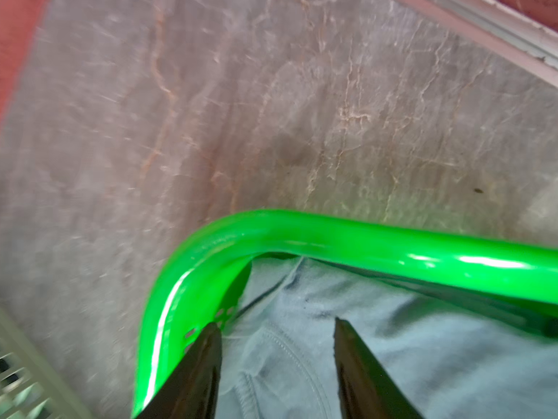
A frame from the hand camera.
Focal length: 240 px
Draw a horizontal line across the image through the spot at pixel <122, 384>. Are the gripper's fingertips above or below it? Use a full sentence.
The gripper's fingertips appear above the spot at pixel <122, 384> in the image.

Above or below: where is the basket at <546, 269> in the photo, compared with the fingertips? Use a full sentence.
In the photo, the basket at <546, 269> is above the fingertips.

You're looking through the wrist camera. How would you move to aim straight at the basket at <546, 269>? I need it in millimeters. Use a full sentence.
Depth aside, aligning with the basket at <546, 269> needs a move of 106mm right and 22mm up.

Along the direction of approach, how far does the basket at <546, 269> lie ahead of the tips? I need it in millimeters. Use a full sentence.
Ignoring sideways offset, the basket at <546, 269> is ahead of the fingertips along the gripper's pointing direction by 12mm.

